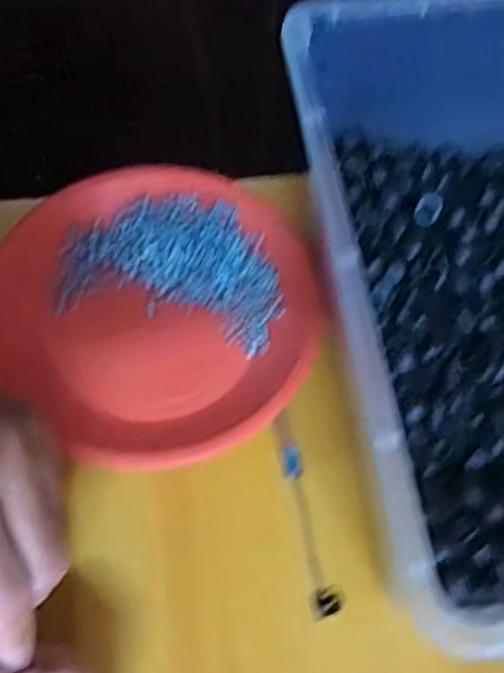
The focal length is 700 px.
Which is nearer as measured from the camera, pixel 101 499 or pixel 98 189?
pixel 101 499

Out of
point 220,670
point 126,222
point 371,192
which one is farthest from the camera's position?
point 126,222

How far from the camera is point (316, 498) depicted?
1.252ft

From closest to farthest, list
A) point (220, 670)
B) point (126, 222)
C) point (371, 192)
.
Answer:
point (220, 670), point (371, 192), point (126, 222)

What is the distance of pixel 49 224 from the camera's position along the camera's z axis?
43.8 cm

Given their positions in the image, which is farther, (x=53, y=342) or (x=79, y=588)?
(x=53, y=342)

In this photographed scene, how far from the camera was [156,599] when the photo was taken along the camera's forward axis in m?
0.364

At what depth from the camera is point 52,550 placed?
26.4cm

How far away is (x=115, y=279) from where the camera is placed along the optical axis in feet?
1.421

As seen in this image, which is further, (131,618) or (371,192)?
(371,192)

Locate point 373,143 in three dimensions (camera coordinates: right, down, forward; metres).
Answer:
(0.070, -0.111, 0.412)

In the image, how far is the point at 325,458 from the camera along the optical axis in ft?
1.262

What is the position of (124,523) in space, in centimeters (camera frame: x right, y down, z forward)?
(-6.9, 10.1, 37.1)

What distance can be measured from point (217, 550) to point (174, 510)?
0.032 metres

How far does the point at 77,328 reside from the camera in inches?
16.74

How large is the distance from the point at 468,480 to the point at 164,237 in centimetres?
23.0

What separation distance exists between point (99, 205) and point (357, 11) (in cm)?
19.0

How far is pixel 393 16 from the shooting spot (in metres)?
0.360

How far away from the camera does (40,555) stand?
0.848ft

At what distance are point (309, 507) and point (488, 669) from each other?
117mm

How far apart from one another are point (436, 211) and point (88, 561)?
271 mm

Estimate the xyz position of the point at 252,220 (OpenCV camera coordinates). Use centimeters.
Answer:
(0.0, -7.3, 44.5)

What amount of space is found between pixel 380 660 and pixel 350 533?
0.212 feet
